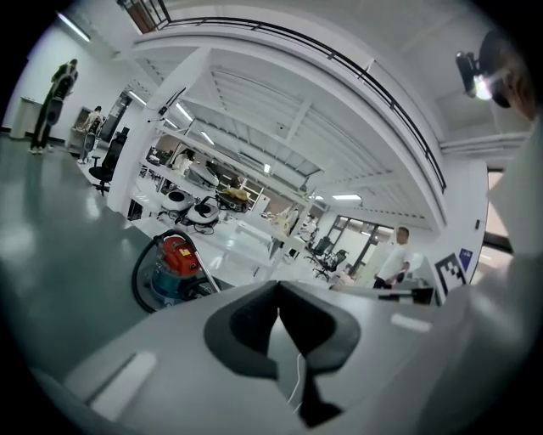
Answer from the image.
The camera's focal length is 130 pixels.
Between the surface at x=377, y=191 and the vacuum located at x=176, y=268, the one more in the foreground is the vacuum located at x=176, y=268.
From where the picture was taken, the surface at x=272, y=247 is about one hundred seventy-eight centimetres away.
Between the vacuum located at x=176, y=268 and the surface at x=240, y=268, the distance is one hundred twenty-eight centimetres.
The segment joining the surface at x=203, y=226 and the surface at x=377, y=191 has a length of three hundred eighty centimetres.
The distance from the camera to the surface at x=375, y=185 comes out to two hundred thirty-five centimetres.
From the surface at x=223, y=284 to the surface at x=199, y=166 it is one hundred thirty-three centimetres.
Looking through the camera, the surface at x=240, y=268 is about one hundred eighty-one centimetres away.
